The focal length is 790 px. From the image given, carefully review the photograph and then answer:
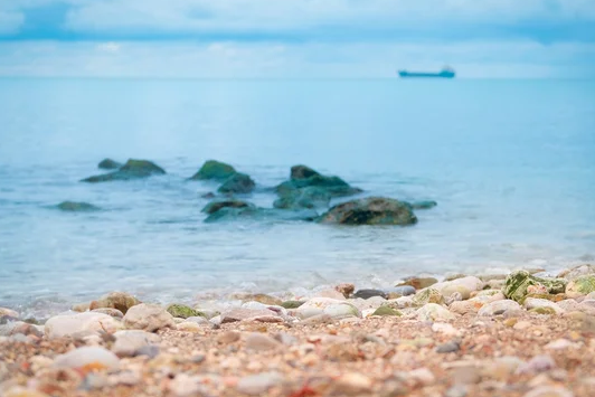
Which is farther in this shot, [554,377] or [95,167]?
[95,167]

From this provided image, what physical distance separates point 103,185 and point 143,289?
10.2 metres

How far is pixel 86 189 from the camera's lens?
1810 centimetres

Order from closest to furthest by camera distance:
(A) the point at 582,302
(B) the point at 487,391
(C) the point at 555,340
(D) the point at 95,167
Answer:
(B) the point at 487,391 → (C) the point at 555,340 → (A) the point at 582,302 → (D) the point at 95,167

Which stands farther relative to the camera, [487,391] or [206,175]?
[206,175]

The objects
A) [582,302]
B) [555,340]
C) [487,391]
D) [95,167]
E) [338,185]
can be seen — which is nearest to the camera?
[487,391]

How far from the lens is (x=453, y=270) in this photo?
393 inches

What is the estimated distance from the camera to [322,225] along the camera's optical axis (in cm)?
1305

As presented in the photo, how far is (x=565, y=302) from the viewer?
6.00 meters

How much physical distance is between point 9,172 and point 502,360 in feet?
67.5

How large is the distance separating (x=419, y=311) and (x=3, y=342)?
2812mm

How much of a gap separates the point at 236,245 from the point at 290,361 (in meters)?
7.69

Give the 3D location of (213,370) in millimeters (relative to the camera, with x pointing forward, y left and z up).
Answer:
(3820, 405, -827)

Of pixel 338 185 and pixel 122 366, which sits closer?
pixel 122 366

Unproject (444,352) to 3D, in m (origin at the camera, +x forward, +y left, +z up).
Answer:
(4.09, -0.76, -0.80)

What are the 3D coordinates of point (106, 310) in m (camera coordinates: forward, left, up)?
(6.56, 1.57, -0.92)

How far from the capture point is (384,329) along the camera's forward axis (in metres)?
4.85

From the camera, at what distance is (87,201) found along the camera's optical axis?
1627cm

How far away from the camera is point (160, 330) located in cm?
533

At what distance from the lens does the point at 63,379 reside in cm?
366

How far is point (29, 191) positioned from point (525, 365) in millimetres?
16005

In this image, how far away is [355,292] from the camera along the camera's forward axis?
854 cm

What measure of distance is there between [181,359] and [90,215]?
36.1 ft
